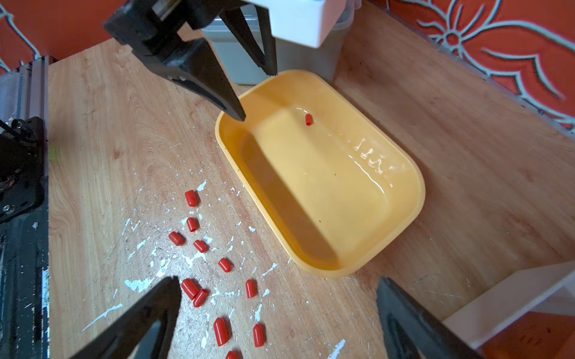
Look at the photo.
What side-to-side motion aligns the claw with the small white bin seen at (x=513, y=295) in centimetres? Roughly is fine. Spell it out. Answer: Right: twenty centimetres.
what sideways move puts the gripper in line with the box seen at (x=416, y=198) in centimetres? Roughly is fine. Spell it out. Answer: Right: fourteen centimetres.
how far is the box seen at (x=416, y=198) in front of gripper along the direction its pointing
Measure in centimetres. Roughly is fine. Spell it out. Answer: Eleven centimetres.
